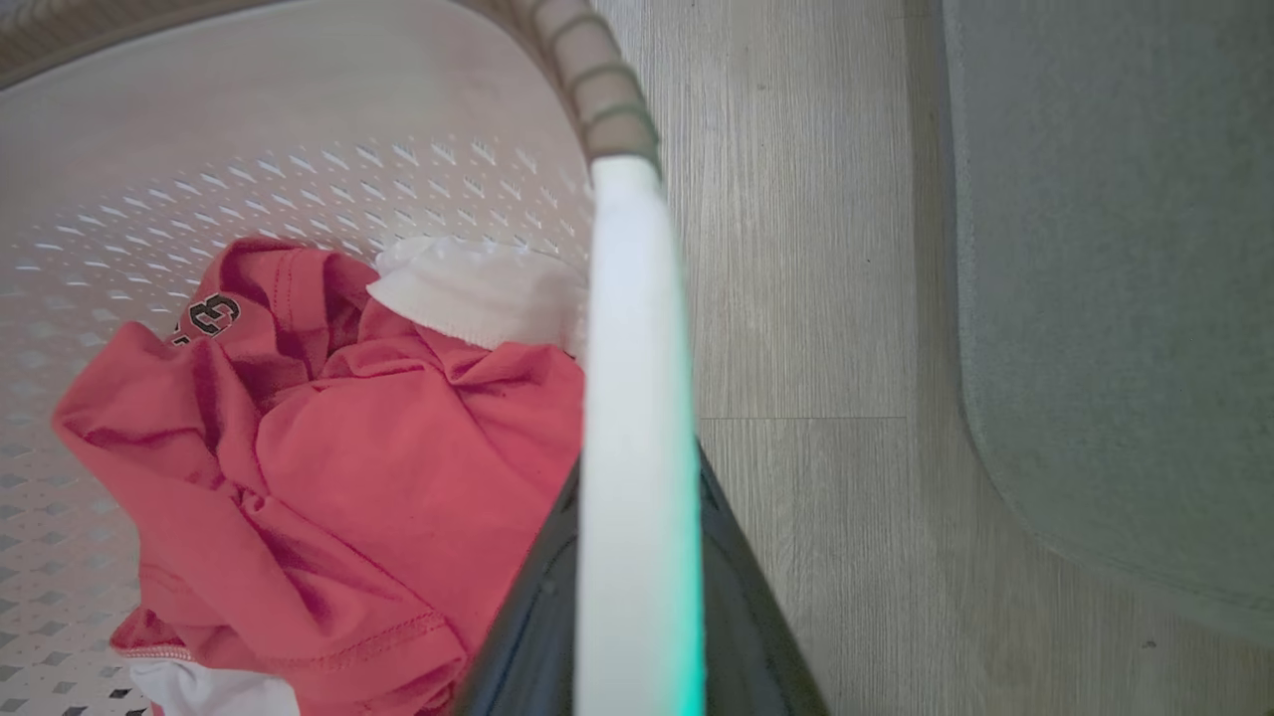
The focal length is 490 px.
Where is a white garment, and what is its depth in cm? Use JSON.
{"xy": [489, 291], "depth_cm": 18.6}
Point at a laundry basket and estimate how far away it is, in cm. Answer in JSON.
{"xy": [346, 125], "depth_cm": 14.6}
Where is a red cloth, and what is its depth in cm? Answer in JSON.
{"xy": [329, 450], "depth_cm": 17.2}
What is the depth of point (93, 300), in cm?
20.3
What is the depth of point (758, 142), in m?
0.378
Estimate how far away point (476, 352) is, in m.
0.185
